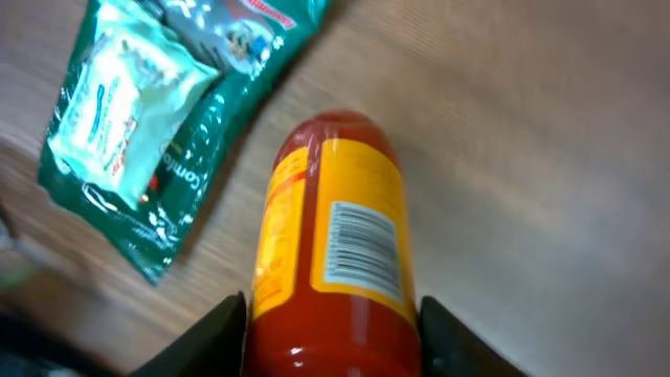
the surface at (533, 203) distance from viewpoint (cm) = 22.8
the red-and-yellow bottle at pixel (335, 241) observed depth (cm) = 8.7
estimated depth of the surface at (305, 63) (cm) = 22.3
